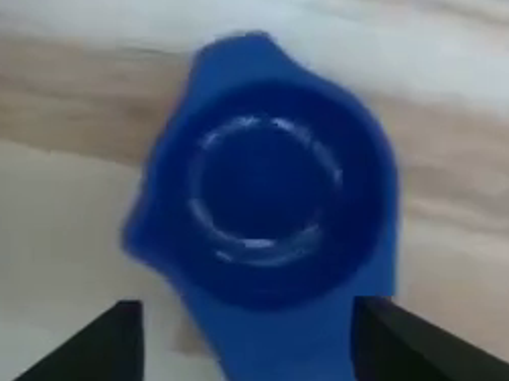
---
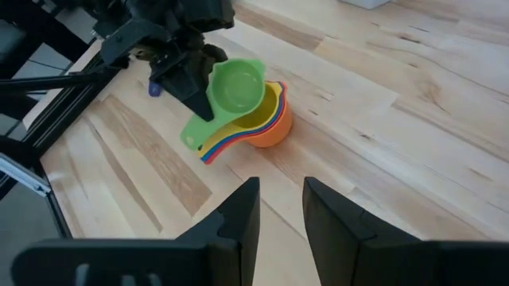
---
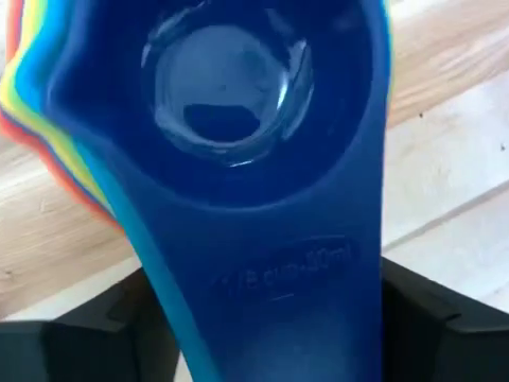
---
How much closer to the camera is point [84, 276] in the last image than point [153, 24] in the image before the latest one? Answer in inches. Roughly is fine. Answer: 5
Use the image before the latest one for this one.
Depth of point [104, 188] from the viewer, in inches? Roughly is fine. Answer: 18
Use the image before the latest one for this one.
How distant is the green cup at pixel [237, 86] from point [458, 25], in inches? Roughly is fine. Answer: 12
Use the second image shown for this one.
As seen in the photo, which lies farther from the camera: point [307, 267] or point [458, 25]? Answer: point [458, 25]
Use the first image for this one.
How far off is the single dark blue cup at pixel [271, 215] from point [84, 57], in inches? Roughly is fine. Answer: 2
